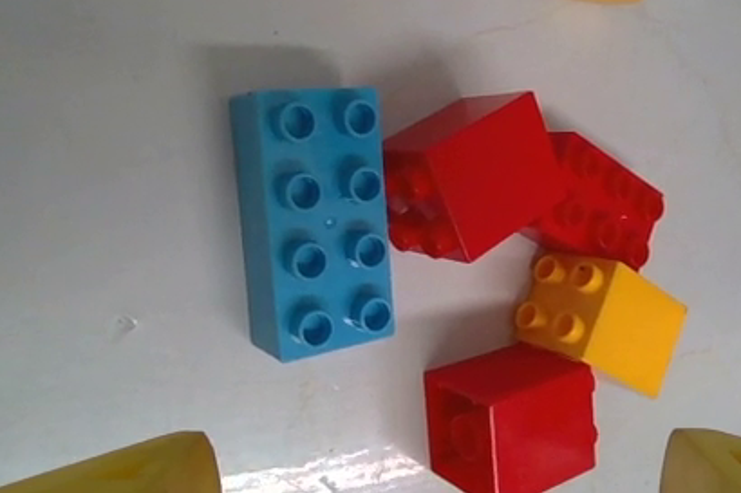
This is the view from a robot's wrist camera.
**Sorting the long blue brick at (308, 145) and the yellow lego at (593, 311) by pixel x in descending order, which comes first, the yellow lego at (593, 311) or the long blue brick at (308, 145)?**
the yellow lego

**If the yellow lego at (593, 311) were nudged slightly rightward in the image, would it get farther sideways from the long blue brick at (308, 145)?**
yes

